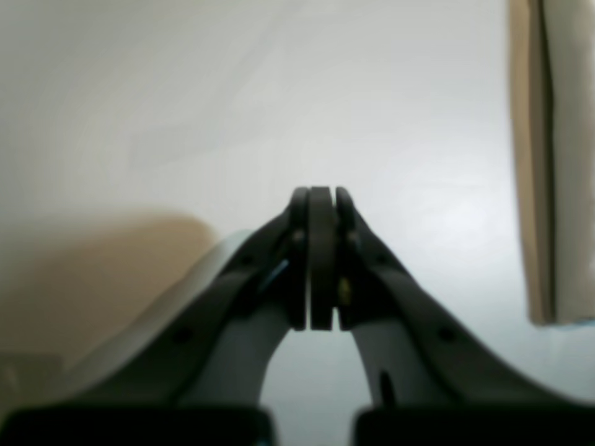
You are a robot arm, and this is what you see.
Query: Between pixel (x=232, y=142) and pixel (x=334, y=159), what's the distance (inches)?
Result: Around 2.1 inches.
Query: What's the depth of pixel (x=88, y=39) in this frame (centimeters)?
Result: Roughly 15.7 centimeters from the viewpoint.
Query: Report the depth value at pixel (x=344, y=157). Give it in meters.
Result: The camera is 0.177 meters from pixel (x=344, y=157).
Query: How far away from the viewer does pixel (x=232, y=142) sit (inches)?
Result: Its depth is about 6.6 inches.
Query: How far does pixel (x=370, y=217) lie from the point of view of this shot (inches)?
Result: Approximately 7.0 inches.
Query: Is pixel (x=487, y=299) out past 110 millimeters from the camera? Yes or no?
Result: Yes.
